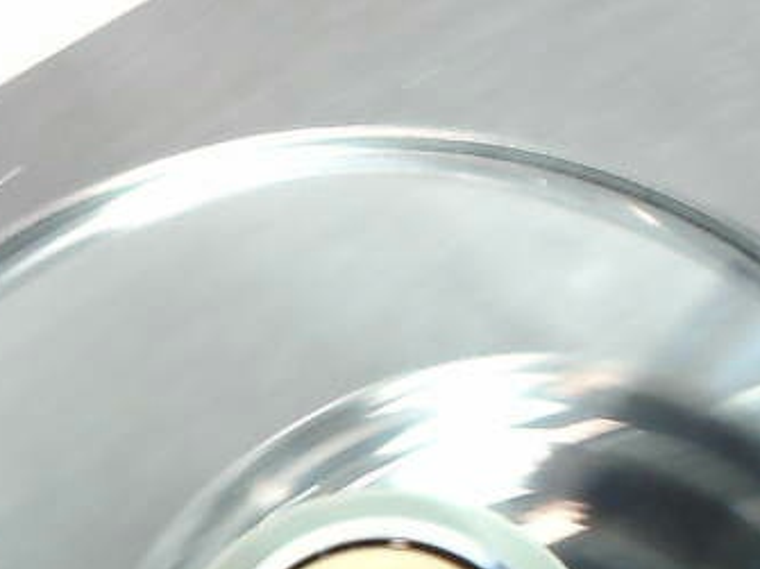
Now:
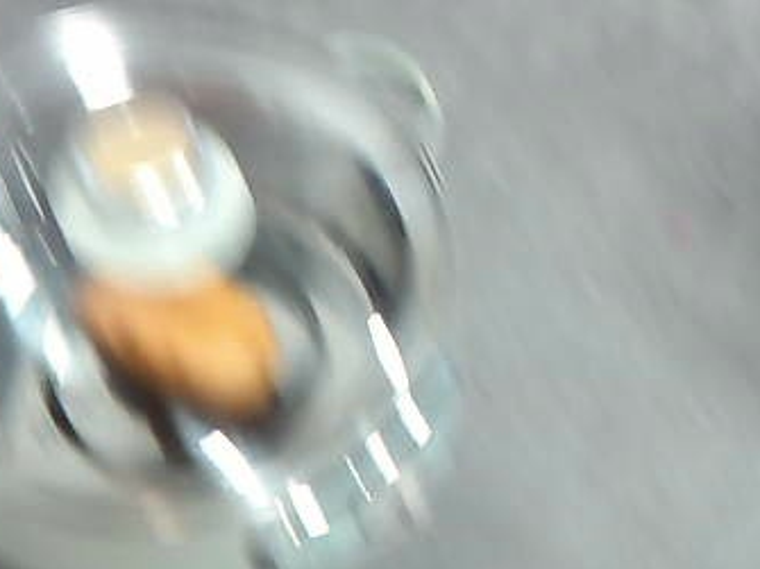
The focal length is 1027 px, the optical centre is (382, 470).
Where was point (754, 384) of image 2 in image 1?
out of view
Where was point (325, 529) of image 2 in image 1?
out of view
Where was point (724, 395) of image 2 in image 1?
out of view
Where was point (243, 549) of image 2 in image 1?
out of view
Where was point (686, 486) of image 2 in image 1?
out of view
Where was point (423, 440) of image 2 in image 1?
out of view
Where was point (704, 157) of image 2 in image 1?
out of view
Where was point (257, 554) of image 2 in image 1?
out of view
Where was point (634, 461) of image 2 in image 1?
out of view
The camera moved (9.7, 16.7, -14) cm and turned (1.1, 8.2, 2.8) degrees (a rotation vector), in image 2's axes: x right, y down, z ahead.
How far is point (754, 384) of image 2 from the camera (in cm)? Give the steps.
Match in image 1: out of view, so can't triangulate
Depth ≈ 56.2 cm
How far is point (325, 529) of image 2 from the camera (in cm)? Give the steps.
Match in image 1: out of view, so can't triangulate
Depth ≈ 40.1 cm
